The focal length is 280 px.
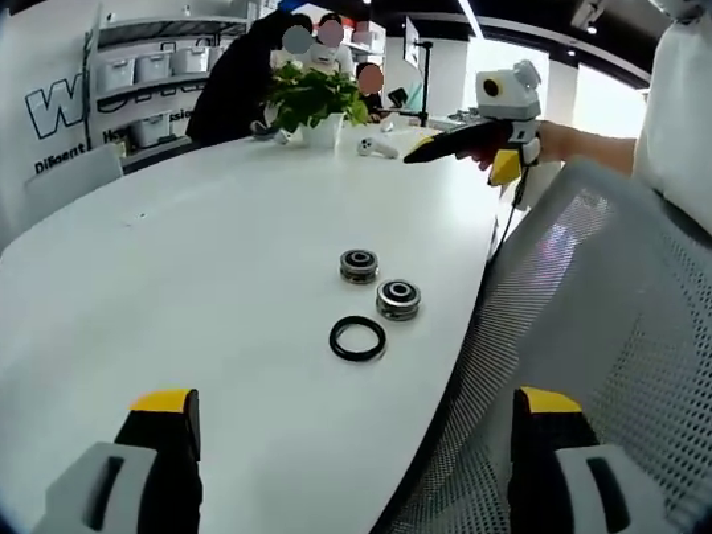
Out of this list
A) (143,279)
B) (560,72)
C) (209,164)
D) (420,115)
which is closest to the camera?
(143,279)

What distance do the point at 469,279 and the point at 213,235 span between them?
13.83 inches

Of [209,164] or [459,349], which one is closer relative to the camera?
[459,349]

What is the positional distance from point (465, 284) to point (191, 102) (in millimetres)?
3065

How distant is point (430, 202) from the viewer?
506 mm

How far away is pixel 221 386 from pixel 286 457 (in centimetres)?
7.6

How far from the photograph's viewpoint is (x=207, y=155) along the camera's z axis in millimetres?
891

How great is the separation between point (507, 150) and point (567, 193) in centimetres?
9.0

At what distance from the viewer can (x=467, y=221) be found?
0.444 meters

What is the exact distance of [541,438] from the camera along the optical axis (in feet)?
0.200

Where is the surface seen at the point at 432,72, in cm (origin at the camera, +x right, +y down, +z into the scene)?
(147.1, -387.3, 440.3)

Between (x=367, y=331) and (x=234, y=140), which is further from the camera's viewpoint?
(x=234, y=140)

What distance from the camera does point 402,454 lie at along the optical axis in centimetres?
14.8

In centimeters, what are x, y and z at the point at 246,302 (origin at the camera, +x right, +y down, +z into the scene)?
(-10.8, 3.5, 26.1)

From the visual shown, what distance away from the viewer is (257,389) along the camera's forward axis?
0.603 ft

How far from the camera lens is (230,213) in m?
0.434

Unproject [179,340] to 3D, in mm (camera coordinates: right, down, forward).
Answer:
(-161, 66, 212)

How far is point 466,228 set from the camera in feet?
1.384

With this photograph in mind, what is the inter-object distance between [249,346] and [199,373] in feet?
0.164

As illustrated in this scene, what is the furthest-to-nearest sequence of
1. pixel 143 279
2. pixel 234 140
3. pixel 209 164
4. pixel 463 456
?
pixel 234 140
pixel 209 164
pixel 143 279
pixel 463 456

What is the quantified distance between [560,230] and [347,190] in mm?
394

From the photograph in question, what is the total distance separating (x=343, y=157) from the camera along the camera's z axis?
0.788m

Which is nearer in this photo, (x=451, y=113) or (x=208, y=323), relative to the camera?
(x=208, y=323)
